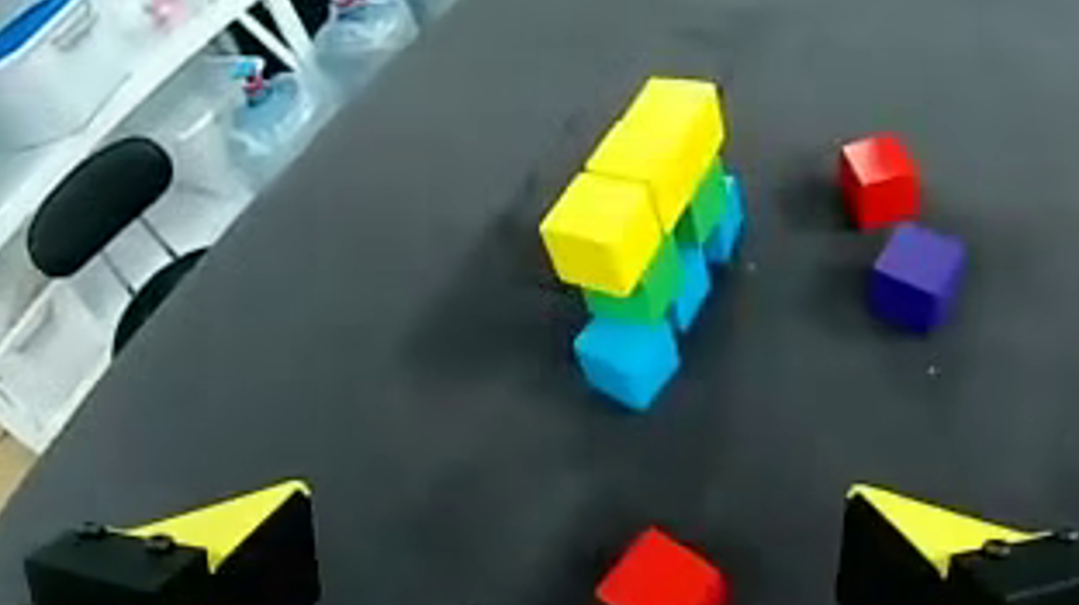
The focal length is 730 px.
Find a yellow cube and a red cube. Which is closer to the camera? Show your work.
Yellow cube: pixel (603, 233), depth ≈ 25.3 cm
Red cube: pixel (665, 592), depth ≈ 21.4 cm
Comparison: 21.4 < 25.3
Closer to the camera: red cube
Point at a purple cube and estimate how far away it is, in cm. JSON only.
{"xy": [921, 267], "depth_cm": 27.3}
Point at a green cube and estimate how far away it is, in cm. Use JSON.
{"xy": [651, 302], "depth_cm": 28.0}
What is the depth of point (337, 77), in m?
1.640
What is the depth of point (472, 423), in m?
0.318
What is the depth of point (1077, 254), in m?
0.284
